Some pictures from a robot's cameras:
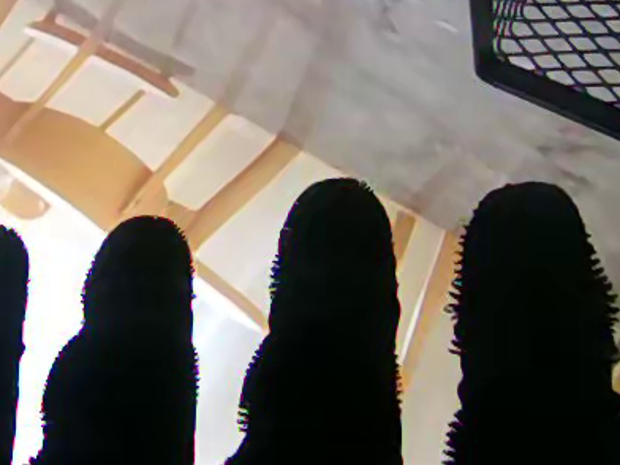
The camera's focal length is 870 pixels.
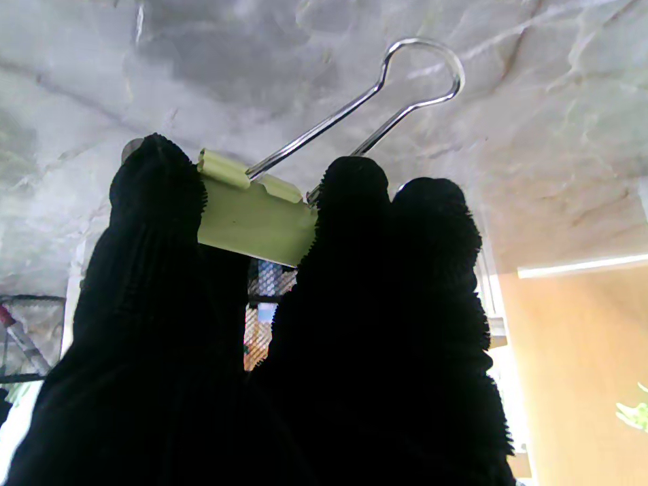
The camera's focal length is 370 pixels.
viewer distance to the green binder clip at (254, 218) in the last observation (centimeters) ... 13.6
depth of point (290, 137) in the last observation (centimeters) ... 13.2
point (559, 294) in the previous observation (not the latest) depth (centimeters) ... 11.5
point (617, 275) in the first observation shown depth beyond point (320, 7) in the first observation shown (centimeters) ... 10.7
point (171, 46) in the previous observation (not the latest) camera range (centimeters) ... 51.9
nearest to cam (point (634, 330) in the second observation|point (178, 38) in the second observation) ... point (178, 38) in the second observation
